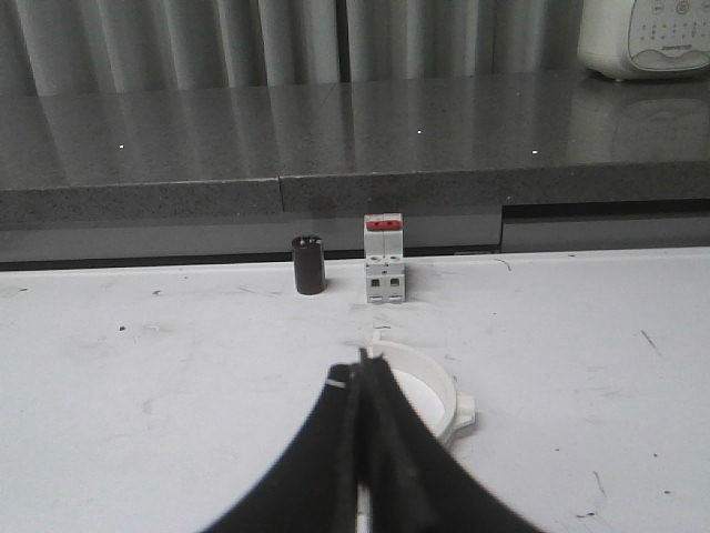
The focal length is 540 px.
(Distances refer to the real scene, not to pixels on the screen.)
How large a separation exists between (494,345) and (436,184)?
0.183 m

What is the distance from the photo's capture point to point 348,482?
72 mm

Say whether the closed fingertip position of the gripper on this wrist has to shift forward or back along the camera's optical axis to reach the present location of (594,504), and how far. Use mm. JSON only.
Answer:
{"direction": "forward", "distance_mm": 185}

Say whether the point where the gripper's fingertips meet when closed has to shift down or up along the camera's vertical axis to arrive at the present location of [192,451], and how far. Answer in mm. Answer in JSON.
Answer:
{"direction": "down", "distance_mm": 96}

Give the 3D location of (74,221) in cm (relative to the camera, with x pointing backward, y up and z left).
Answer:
(-59.3, 3.5, 29.8)

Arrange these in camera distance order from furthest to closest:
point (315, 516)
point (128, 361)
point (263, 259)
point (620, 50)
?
point (620, 50)
point (263, 259)
point (128, 361)
point (315, 516)

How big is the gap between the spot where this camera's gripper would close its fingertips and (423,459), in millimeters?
41

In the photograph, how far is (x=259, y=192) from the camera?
22.04 inches

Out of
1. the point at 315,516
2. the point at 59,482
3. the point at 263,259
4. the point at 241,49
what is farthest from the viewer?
the point at 241,49

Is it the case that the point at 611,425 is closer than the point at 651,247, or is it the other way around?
the point at 611,425

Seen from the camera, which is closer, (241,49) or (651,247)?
(651,247)

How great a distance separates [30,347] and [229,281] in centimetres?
18.2

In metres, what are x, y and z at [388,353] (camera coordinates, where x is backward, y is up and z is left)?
(-0.414, -0.076, -0.028)

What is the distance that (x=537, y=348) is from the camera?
431mm

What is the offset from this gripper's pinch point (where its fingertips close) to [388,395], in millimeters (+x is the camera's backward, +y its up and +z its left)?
(21, 7, -4)

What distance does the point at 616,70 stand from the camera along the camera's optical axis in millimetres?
900

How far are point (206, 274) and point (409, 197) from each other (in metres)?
0.229

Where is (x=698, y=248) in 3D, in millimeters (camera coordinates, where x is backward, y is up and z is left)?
(-570, 6, -359)

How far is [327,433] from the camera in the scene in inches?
3.30

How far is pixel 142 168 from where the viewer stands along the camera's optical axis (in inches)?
24.51

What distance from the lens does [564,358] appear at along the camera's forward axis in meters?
0.419

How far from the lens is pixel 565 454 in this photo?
1.095 feet

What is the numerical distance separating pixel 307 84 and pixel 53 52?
54.7 cm

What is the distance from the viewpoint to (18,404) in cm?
40.7

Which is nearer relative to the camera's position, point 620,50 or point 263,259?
point 263,259

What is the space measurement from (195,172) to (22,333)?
0.739 feet

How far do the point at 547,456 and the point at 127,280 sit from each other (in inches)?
17.45
